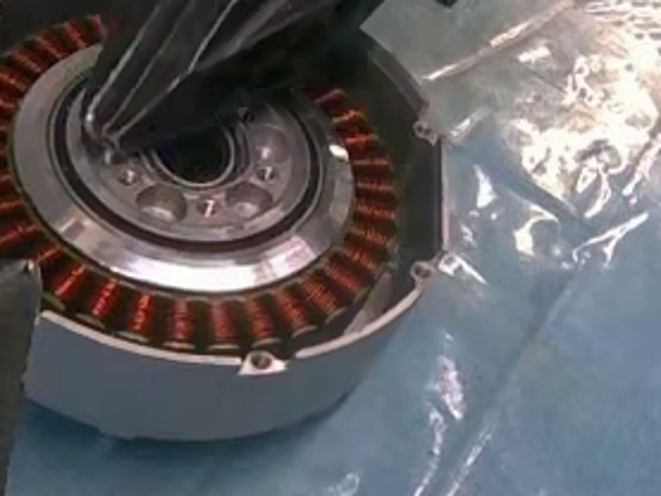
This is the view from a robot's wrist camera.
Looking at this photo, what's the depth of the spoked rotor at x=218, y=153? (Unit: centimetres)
15.6 cm
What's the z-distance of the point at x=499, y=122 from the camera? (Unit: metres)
0.234 m
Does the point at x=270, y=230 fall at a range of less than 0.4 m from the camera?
yes
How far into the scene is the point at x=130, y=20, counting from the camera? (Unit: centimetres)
14.9 cm
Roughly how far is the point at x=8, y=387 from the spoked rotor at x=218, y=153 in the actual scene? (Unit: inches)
2.8 in
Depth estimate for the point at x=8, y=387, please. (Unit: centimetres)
9.4 cm
